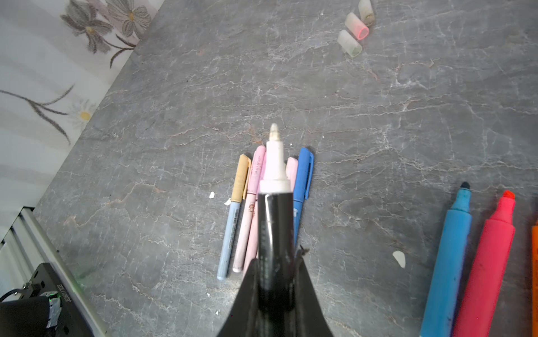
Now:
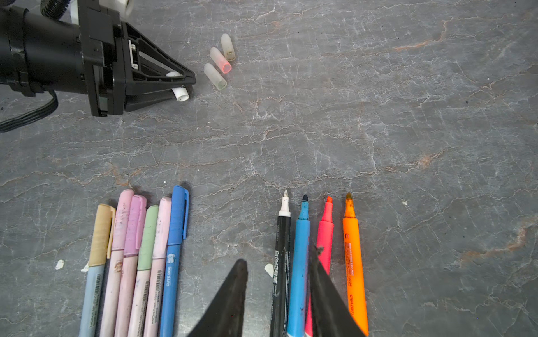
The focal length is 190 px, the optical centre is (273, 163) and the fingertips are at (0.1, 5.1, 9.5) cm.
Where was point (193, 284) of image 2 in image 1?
[310, 243]
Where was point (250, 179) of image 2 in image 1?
[382, 152]
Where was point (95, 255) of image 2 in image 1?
[236, 193]
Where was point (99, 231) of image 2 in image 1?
[240, 176]
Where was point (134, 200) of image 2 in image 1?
[266, 155]
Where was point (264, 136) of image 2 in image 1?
[405, 106]
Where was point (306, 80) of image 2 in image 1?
[477, 37]
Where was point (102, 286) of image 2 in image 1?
[238, 219]
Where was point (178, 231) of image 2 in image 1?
[302, 189]
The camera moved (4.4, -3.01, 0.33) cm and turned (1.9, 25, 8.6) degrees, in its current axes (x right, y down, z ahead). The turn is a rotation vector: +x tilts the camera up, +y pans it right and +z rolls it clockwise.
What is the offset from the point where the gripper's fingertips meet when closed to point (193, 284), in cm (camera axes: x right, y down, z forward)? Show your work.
Match in image 1: (310, 243)
Lens distortion: small
Corrected for the turn = (310, 243) rotated by (-1.9, -25, -8.6) degrees = (238, 250)
Parallax in x = 238 - 193 = 45 px
Pixels from centre = 238 - 273 = -35 px
Depth = (focal length · move right - pixels from centre · move ahead) / parallax = (190 · 4.4 - (-35) · 0.33) / 45 = (836 - (-11.55)) / 45 = 847.55 / 45 = 18.8 cm
Right of the camera ≈ -7.9 cm
Down from the camera ≈ 11.1 cm
From the fingertips = (right, down, depth) - fingertips = (-7.9, 11.1, 18.8) - (0.1, 5.1, 9.5) = (-8.0, 6.0, 9.3) cm
Between the fingers? no
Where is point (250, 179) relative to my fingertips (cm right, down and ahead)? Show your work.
Match in image 1: (382, 152)
Lens distortion: small
Corrected for the turn = (382, 152) rotated by (-1.9, -25, -8.6) degrees = (287, 151)
Parallax in x = 287 - 250 = 37 px
Pixels from centre = 287 - 273 = 14 px
Depth = (focal length · move right - pixels from centre · move ahead) / parallax = (190 · 4.4 - 14 · 0.33) / 37 = (836 - 4.62) / 37 = 831.38 / 37 = 22.5 cm
Right of the camera ≈ -2.6 cm
Down from the camera ≈ 1.7 cm
From the fingertips = (right, down, depth) - fingertips = (-2.6, 1.7, 22.5) - (0.1, 5.1, 9.5) = (-2.7, -3.4, 13.0) cm
Between the fingers? no
